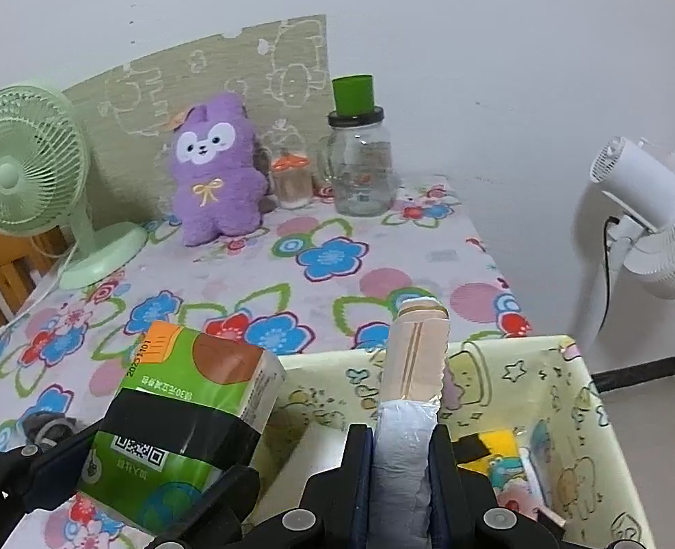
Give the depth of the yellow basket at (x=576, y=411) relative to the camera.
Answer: The camera is 177 mm from the yellow basket at (x=576, y=411).
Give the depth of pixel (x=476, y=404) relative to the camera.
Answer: The camera is 224 mm from pixel (x=476, y=404).
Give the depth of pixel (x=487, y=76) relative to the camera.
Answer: The camera is 596 mm from pixel (x=487, y=76).
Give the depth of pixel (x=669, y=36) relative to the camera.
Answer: The camera is 504 mm from pixel (x=669, y=36).
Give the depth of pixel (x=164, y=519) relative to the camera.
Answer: The camera is 105 mm from pixel (x=164, y=519).
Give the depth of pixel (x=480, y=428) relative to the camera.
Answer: The camera is 234 mm from pixel (x=480, y=428).
